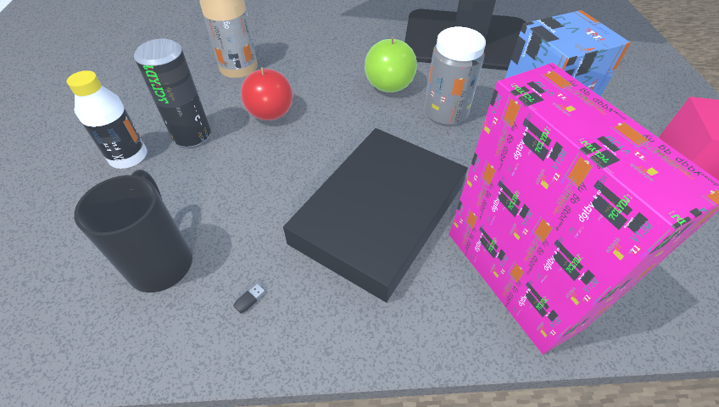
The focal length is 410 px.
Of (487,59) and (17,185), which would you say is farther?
(487,59)

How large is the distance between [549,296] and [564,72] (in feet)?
0.606

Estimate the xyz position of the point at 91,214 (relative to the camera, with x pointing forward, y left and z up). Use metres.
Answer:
(0.386, 0.250, -0.011)

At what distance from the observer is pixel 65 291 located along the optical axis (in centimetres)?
43.2

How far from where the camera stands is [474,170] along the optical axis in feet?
1.267

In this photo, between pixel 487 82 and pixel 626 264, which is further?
pixel 487 82

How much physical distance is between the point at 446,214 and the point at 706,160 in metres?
0.330

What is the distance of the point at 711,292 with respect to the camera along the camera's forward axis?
437 millimetres

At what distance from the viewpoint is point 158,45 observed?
0.482 metres

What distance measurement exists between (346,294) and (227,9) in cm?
43.7

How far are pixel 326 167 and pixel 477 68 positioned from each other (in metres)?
0.233

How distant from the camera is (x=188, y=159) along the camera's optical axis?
0.553 meters

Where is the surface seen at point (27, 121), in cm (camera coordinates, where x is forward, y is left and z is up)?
(59.8, 48.1, 11.9)

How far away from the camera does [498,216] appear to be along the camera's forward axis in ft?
1.239

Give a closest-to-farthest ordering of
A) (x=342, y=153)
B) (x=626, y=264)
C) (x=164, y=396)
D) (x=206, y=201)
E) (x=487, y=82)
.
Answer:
(x=626, y=264) → (x=164, y=396) → (x=206, y=201) → (x=342, y=153) → (x=487, y=82)

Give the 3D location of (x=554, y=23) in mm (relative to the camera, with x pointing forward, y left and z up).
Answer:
(394, -186, 172)

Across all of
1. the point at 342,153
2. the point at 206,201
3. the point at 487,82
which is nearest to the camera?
the point at 206,201

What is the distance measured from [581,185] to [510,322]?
0.620 feet

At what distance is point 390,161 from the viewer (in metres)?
0.504

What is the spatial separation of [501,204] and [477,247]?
0.077 m

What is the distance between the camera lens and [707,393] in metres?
1.010

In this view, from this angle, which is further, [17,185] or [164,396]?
[17,185]

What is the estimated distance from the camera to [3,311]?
0.417 metres
